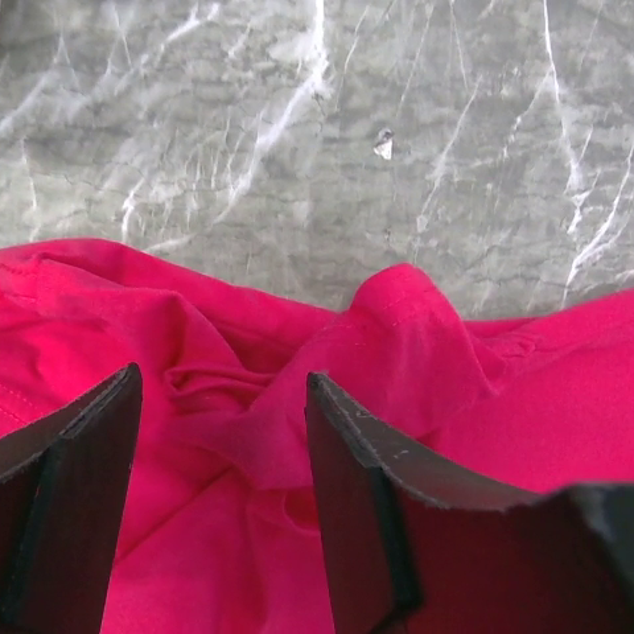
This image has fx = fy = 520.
To get my fingers lined up with the cloth seen at (542, 403), which way and how far do I move sideways? Answer in cm. Answer in JSON. Count right as positive.
Answer:
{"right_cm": 13.5}
Would the hand remain short of the cloth seen at (542, 403) following a 2 centimetres forward move along its axis? Answer in JSON.
Answer:
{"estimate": true}
